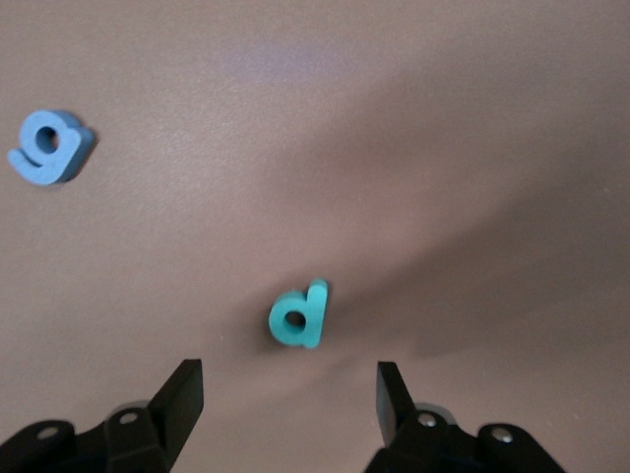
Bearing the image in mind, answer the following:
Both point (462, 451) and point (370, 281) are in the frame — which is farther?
point (370, 281)

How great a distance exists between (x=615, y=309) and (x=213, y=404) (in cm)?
19.9

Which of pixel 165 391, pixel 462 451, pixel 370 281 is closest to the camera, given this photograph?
pixel 462 451

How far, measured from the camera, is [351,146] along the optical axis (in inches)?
6.27

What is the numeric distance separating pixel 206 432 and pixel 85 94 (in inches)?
6.98

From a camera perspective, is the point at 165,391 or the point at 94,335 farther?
the point at 94,335

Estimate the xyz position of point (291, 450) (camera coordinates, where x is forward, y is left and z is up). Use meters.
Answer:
(0.204, 0.014, -0.115)

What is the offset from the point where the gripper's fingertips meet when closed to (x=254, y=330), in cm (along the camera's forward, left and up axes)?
(2.2, 2.0, 1.5)

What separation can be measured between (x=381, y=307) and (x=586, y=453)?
0.130 meters

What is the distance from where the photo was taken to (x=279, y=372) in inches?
7.55

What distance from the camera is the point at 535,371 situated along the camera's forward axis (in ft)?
0.590

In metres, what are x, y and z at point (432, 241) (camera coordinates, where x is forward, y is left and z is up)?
(0.167, -0.051, -0.002)

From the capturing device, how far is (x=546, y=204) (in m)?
0.159

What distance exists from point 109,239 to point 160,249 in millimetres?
25

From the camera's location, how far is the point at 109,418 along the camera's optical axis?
0.111 meters

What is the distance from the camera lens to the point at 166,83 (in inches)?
6.25

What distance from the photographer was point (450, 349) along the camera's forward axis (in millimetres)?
180

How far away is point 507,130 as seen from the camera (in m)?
0.153

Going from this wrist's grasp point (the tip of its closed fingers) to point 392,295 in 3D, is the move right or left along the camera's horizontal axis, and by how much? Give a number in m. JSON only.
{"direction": "right", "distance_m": 0.045}

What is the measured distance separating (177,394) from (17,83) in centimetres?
15.1

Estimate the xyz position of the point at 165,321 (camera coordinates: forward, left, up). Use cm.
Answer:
(18.9, 7.6, -4.2)

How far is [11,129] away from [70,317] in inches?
3.67

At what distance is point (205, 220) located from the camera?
0.173 meters

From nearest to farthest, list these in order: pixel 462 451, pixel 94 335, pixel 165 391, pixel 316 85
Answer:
pixel 462 451
pixel 165 391
pixel 316 85
pixel 94 335

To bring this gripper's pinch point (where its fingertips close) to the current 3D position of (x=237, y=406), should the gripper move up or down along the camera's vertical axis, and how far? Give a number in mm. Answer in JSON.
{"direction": "down", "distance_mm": 29}

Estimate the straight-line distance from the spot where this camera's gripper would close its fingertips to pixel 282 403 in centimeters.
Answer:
4.2

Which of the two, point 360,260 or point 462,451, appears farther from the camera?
point 360,260
